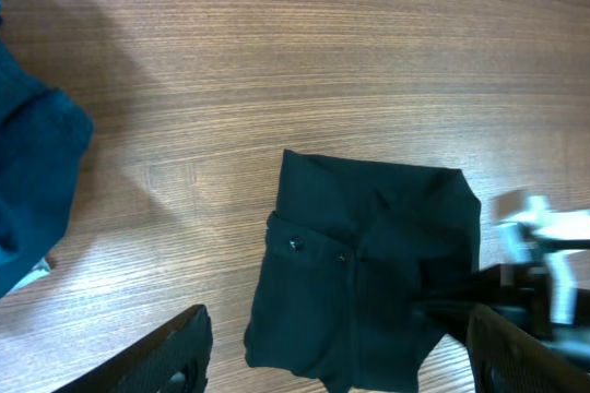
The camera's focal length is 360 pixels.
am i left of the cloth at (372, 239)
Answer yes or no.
yes
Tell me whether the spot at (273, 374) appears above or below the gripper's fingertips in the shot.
below
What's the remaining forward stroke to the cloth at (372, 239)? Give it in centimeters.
around 21.3 centimeters
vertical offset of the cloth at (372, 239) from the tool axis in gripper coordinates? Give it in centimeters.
down by 11.1 centimeters
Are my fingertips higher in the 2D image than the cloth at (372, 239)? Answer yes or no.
no
